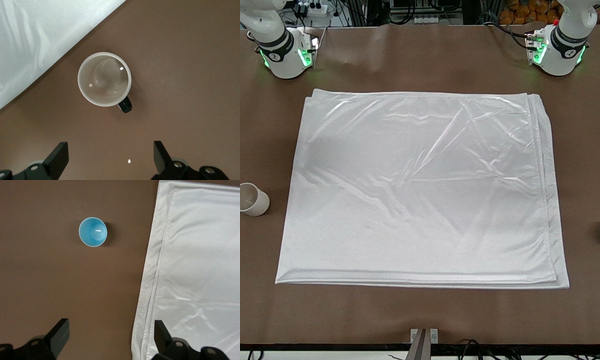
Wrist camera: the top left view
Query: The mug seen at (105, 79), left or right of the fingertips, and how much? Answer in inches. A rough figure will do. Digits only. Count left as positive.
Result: 1
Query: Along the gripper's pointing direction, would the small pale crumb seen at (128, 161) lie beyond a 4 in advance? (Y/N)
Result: Y.
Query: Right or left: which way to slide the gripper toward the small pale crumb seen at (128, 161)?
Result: right
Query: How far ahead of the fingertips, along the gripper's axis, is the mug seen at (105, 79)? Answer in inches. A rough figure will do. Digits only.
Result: 7
